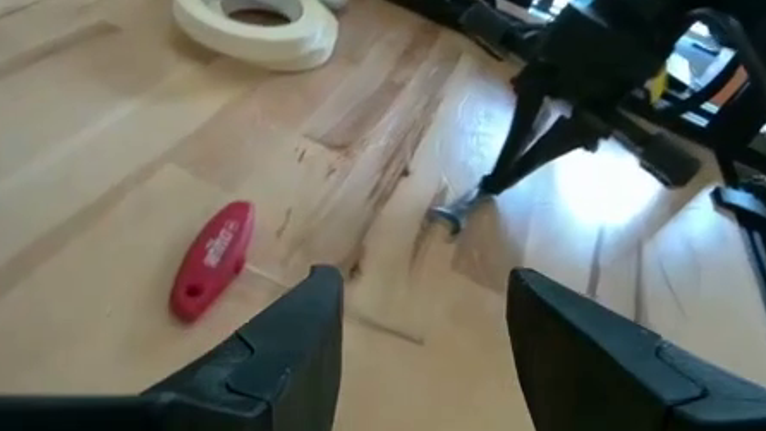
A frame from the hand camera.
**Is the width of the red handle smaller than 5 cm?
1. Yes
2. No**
1

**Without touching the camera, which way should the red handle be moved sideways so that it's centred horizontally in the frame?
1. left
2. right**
2

